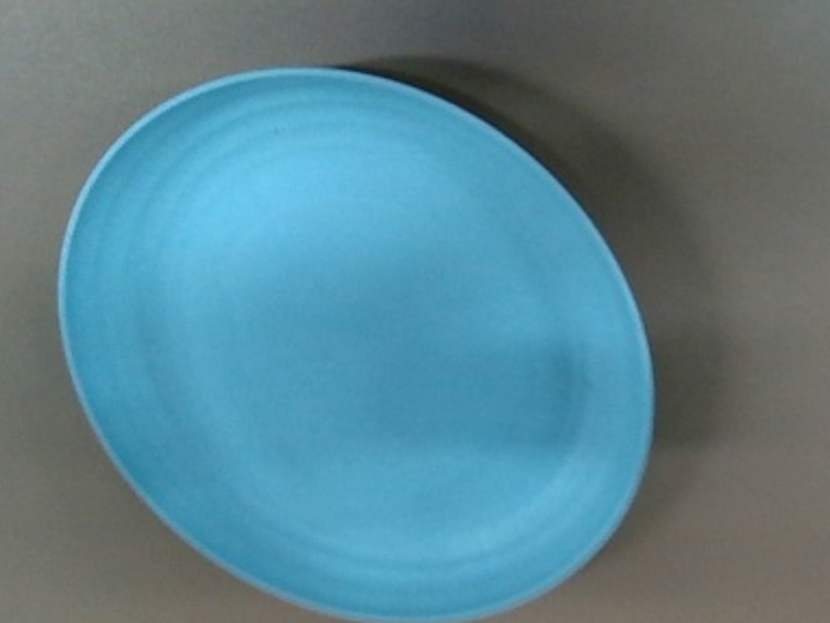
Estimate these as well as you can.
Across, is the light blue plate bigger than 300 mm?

no

